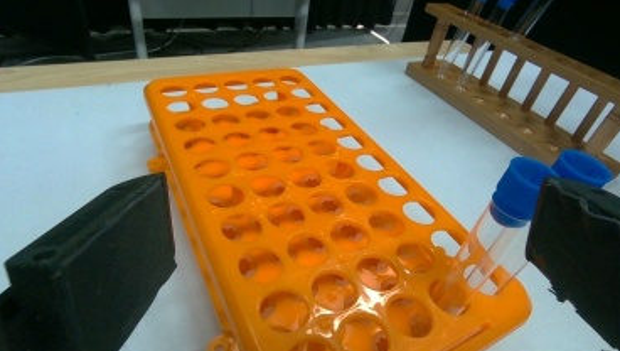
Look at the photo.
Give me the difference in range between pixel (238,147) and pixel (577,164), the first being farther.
by 96 mm
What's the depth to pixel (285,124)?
About 241 mm.
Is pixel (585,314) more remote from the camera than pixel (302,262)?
no
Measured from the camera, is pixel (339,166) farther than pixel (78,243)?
yes
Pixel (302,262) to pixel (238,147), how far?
Around 85 mm, point to point.
